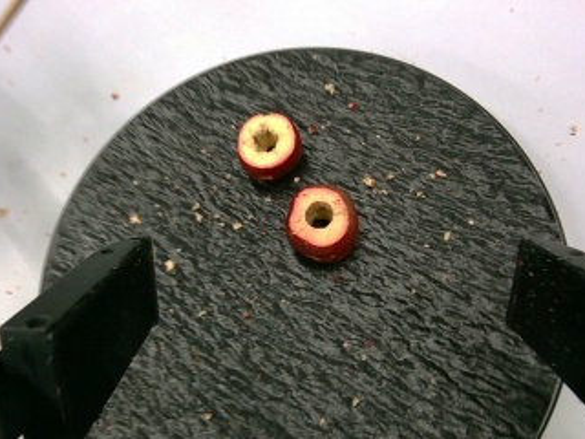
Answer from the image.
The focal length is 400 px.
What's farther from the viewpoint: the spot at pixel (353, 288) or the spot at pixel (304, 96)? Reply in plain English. I'd go with the spot at pixel (304, 96).
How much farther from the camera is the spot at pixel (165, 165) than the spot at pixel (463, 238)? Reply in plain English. That's about 1.5 inches.
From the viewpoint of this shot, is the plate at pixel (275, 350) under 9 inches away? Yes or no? Yes.
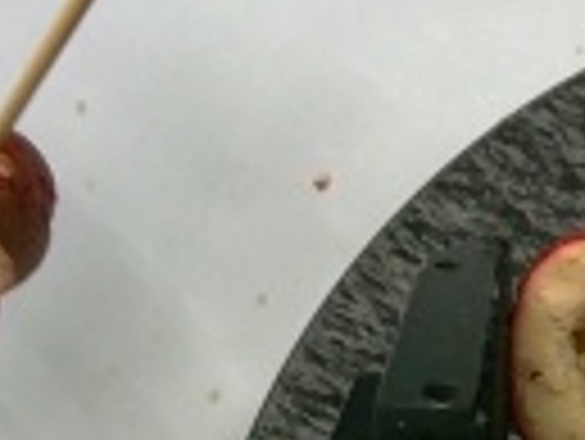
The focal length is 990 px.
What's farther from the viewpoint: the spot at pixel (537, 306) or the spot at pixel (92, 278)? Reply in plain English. I'd go with the spot at pixel (92, 278).
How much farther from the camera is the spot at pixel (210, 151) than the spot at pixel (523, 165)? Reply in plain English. That's about 3.7 inches.
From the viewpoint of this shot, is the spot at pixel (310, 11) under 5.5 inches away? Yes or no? No.
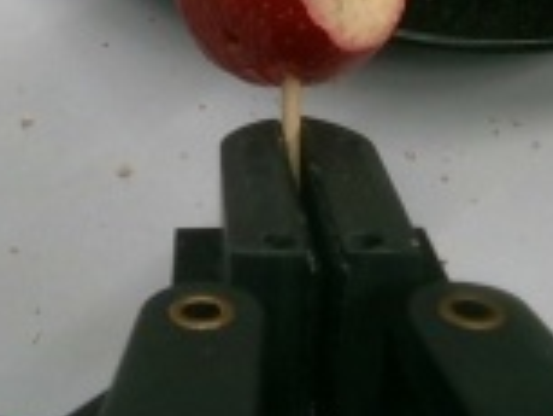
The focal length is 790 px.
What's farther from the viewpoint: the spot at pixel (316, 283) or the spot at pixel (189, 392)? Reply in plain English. I'd go with the spot at pixel (316, 283).
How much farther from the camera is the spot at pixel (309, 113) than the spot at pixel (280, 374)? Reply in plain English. That's about 3.9 inches.
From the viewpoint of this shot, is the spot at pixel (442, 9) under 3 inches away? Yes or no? No.
